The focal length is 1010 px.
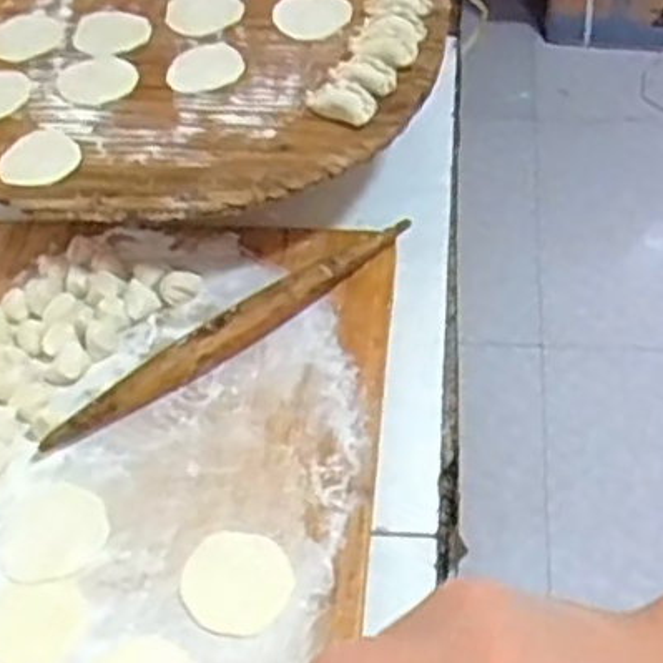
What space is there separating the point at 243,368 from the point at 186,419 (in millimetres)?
59

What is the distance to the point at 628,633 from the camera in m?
0.297

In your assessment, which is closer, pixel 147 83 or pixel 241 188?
pixel 241 188

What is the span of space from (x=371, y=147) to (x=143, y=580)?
369 millimetres

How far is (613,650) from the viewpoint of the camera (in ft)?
0.942

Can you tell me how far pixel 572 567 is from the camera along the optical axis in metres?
1.395

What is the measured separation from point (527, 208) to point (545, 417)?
51.2cm

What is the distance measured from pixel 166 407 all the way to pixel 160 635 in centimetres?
18.0

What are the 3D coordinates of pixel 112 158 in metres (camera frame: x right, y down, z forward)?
(-0.173, -0.136, 0.810)

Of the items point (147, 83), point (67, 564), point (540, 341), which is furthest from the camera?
point (540, 341)

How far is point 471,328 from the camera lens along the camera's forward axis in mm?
1738

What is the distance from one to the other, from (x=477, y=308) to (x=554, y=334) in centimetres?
14.0

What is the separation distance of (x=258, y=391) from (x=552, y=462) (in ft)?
2.931

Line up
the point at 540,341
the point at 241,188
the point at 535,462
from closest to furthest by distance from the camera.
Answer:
the point at 241,188, the point at 535,462, the point at 540,341

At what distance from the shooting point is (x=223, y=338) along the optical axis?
78.1 centimetres

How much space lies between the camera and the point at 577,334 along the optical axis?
5.651ft

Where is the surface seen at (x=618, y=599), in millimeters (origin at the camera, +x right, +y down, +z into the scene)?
(389, 362, 1356)

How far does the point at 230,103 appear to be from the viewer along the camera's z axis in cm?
85.0

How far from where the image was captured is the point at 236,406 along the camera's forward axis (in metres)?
0.767

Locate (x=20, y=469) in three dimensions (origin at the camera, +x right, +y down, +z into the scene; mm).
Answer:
(-222, 99, 740)

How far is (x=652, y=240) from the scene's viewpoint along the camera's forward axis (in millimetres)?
1867

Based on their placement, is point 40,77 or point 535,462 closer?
point 40,77

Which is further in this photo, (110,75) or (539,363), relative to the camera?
(539,363)
